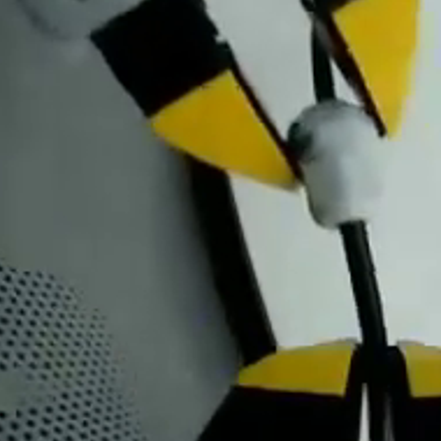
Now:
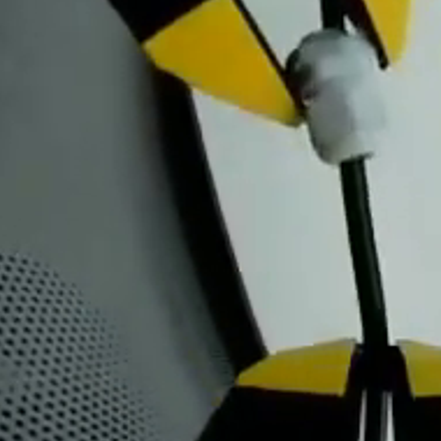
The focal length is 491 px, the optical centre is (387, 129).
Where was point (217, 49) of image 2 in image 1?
moved
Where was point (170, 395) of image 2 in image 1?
[186, 400]
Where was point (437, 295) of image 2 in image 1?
out of view
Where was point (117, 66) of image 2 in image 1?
hidden
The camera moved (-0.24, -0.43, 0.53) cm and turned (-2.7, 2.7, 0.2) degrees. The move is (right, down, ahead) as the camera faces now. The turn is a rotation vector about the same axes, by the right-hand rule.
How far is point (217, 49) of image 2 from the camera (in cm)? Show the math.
In image 1: it moved, so can't triangulate
Depth ≈ 9.6 cm
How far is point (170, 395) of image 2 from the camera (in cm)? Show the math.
In image 1: (186, 400)
Lens distortion: too large to triangulate
Depth ≈ 18.2 cm
